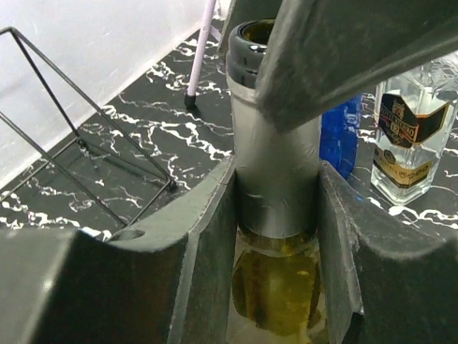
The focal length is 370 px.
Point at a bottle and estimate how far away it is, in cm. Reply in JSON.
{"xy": [417, 102], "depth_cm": 35.9}
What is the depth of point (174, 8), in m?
0.796
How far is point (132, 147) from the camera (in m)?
0.577
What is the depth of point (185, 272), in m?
0.064
